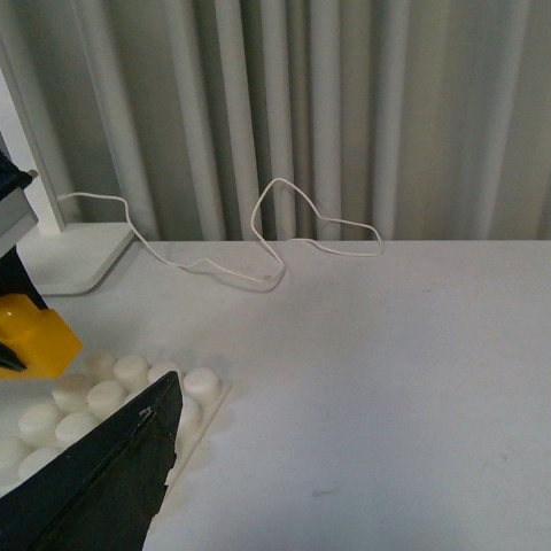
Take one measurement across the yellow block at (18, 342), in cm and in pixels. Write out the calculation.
True size ≈ 5.5 cm
Opposite edges: (18, 294), (18, 378)
Apparent size = 378 − 294 = 84 px
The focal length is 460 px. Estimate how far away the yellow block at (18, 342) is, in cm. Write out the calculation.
Depth = focal length × true size ÷ apparent size = 460 × 5.5 ÷ 84 = 30.1 cm
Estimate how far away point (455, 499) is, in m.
0.289
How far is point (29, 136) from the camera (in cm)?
53.2
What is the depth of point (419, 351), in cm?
41.1
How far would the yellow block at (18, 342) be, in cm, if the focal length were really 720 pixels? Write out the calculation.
Depth = focal length × true size ÷ apparent size = 720 × 5.5 ÷ 84 = 47.1 cm
